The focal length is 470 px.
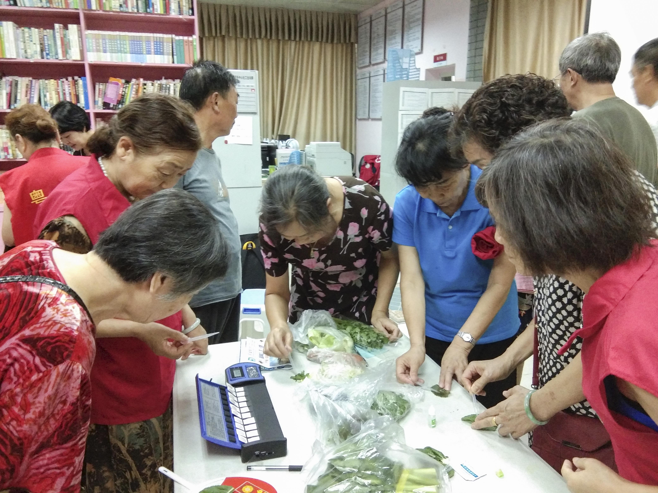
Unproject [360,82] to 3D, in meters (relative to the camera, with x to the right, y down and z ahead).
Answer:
(0.52, -2.68, 7.58)

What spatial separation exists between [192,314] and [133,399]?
420 mm

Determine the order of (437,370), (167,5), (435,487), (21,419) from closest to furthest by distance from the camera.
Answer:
(21,419)
(435,487)
(437,370)
(167,5)

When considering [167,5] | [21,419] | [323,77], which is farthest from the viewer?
[323,77]

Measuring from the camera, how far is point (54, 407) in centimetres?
78

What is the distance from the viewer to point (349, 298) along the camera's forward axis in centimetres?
178

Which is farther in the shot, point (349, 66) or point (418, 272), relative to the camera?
point (349, 66)

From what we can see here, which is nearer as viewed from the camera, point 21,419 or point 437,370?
point 21,419

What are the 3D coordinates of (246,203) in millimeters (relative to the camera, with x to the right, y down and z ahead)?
(-739, -387, 4152)

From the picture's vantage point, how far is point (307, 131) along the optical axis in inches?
304

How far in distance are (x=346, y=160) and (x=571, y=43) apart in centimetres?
328

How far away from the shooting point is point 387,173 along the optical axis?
16.6ft

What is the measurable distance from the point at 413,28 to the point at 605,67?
4330mm

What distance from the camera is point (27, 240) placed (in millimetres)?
2363

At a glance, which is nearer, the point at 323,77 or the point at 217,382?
the point at 217,382

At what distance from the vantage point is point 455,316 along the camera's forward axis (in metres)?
1.57

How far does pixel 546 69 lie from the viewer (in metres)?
4.30

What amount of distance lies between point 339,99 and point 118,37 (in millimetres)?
4262

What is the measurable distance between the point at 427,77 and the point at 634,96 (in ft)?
10.4

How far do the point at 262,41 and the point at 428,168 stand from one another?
6.70m

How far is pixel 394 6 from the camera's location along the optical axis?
6.56m

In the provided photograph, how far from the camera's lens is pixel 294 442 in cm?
109

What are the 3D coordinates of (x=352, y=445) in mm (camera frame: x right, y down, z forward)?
(50, 417, 976)
